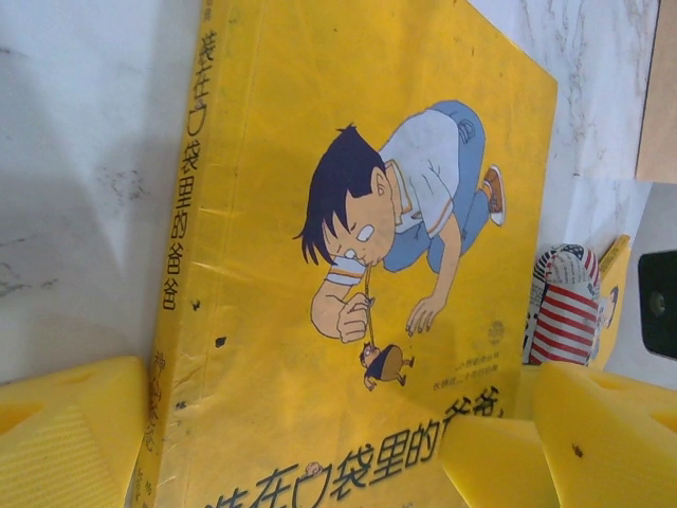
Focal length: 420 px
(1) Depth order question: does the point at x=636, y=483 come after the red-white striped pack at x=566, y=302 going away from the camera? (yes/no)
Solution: No
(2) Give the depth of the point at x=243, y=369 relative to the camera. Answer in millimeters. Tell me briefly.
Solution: Estimated at 98 mm.
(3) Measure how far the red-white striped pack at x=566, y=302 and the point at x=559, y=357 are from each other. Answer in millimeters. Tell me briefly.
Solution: 35 mm or so.
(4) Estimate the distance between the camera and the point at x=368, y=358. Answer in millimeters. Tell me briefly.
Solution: About 125 mm from the camera.
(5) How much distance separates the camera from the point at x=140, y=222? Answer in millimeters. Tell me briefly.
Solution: Estimated at 86 mm.
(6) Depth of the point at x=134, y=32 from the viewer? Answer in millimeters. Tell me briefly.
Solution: 78 mm, roughly.
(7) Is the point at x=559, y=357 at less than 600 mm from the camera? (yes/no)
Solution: Yes
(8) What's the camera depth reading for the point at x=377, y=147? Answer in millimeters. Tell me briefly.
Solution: Around 113 mm.
